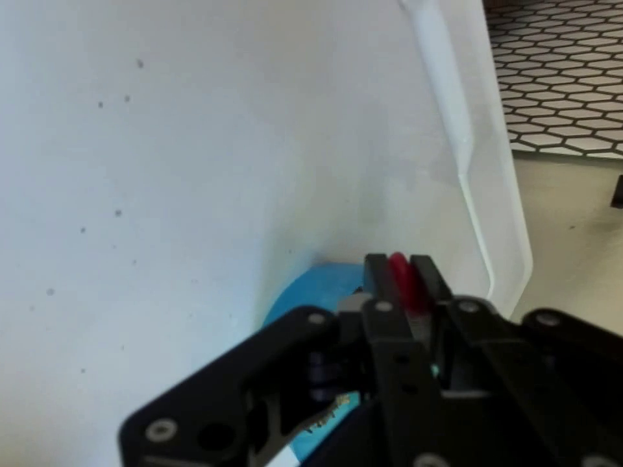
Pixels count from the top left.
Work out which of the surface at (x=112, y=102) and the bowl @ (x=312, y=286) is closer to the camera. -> surface at (x=112, y=102)
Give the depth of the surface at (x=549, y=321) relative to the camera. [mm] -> 118
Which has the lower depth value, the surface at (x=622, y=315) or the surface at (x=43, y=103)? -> surface at (x=43, y=103)
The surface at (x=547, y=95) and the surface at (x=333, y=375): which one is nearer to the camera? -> surface at (x=333, y=375)
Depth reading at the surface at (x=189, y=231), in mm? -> 208
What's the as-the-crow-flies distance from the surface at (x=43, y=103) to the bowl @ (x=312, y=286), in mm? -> 153
